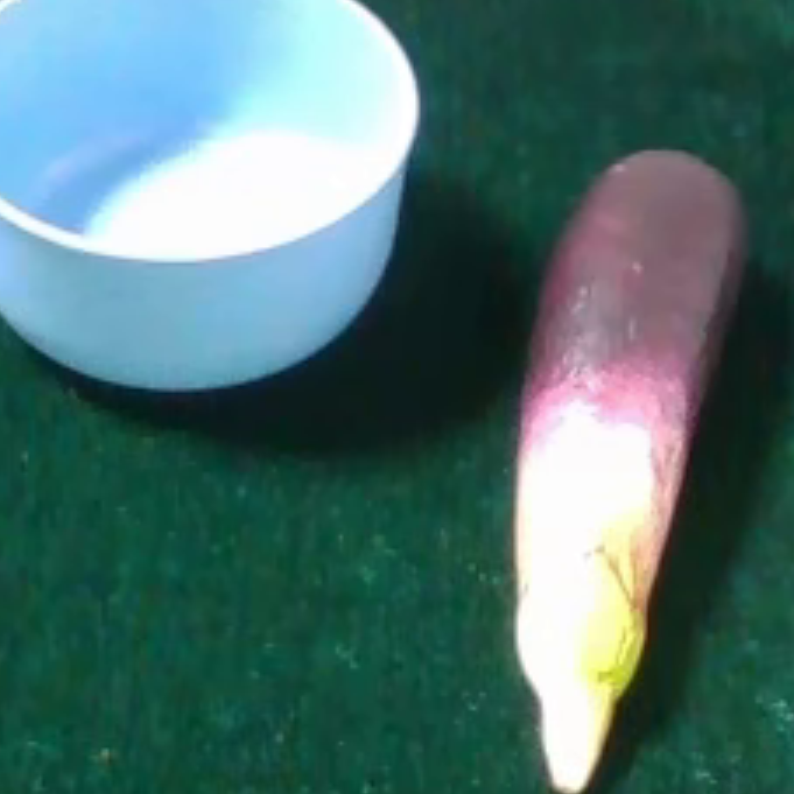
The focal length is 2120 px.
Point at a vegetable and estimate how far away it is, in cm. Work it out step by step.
Position in the image: (617, 435)
Opposite edges: (519, 447), (678, 489)
Size in pixels = √((678 - 519)² + (489 - 447)²) = 164 px
True size ≈ 3.6 cm
Depth = focal length × true size / size in pixels = 2120 × 3.6 / 164 = 46.5 cm
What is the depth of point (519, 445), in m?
0.486
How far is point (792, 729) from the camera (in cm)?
46.0
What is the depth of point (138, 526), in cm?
48.9
